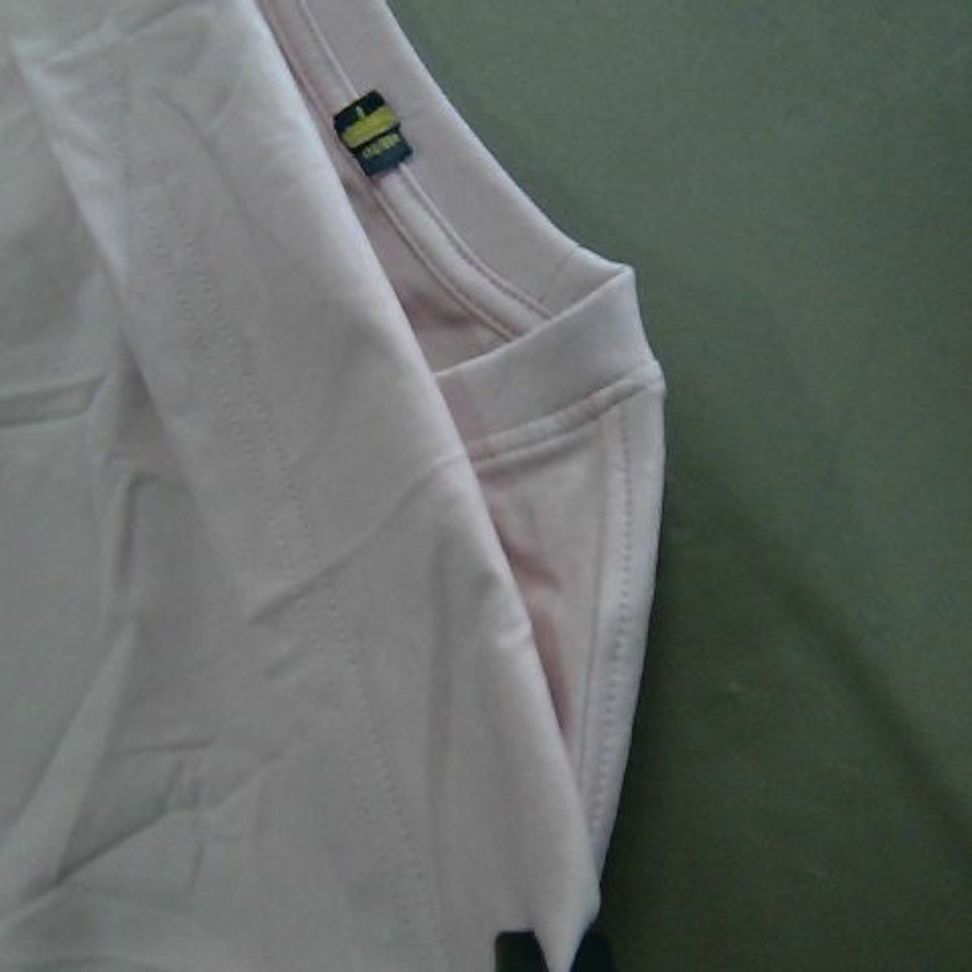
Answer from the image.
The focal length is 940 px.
Ignore everything else; how wide is the small yellow-black neck label near x=369, y=126?
[A] 1.2 cm
[B] 2.5 cm

[A] 1.2 cm

Camera-to-cloth near x=241, y=454 range?
[A] 71.2 cm
[B] 37.0 cm
[C] 19.2 cm

[C] 19.2 cm

Now find how far the cloth near x=241, y=454 is from the small yellow-black neck label near x=369, y=126.
[A] 3.8 cm
[B] 7.7 cm

[B] 7.7 cm

Please report the distance between the lens and the small yellow-black neck label near x=369, y=126.
[A] 7.7 cm
[B] 4.7 cm
[C] 20.3 cm
[D] 12.5 cm

[C] 20.3 cm

